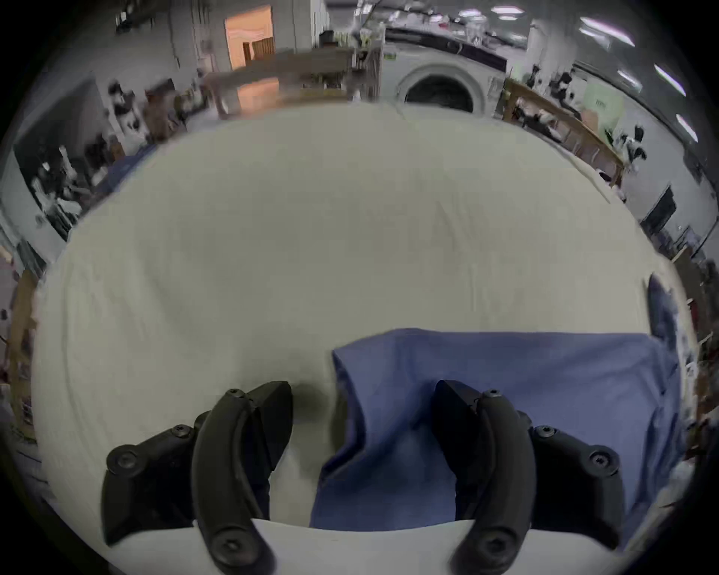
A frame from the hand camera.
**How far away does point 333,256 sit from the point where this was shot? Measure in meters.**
about 0.133 meters

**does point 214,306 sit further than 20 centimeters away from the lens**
no

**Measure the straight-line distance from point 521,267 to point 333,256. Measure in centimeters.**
about 13.7 centimeters

